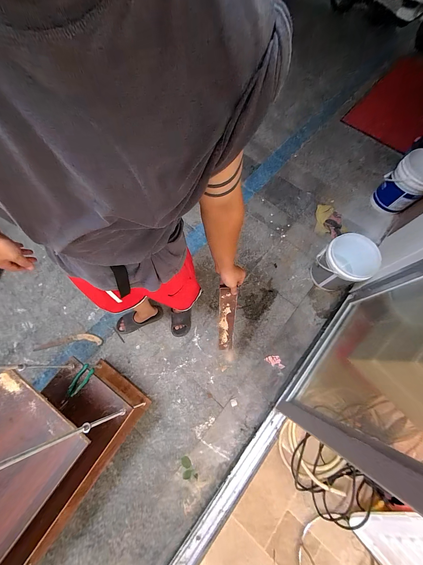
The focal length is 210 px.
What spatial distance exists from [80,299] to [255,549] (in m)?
1.647

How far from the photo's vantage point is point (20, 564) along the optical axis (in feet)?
2.559

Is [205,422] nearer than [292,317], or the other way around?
[205,422]

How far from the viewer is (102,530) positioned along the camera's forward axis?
1.061m

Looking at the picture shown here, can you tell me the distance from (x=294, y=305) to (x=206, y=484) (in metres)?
1.156

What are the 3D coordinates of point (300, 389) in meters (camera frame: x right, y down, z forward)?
(0.516, 0.617, 1.238)

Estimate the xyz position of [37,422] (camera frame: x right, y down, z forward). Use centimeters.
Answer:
(-55.8, 44.7, 68.7)

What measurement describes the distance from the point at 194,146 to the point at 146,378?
1.346 metres

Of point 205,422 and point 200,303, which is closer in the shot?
point 205,422

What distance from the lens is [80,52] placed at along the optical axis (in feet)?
0.482

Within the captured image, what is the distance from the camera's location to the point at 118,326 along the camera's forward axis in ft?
4.559

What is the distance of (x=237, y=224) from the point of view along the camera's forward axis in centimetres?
50.7

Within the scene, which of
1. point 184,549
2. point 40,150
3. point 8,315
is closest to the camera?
point 40,150

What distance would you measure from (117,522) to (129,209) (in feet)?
5.091

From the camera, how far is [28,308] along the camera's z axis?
1.441 m

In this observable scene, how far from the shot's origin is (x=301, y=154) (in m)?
2.046

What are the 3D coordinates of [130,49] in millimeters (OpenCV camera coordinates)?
(-61, -176, 162)

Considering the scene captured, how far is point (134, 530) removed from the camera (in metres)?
1.059

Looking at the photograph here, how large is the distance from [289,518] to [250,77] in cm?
163.3

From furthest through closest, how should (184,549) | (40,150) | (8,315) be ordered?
1. (8,315)
2. (184,549)
3. (40,150)

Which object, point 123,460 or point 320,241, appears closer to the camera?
point 123,460

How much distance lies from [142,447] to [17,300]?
1251 millimetres

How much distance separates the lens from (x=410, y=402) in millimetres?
838
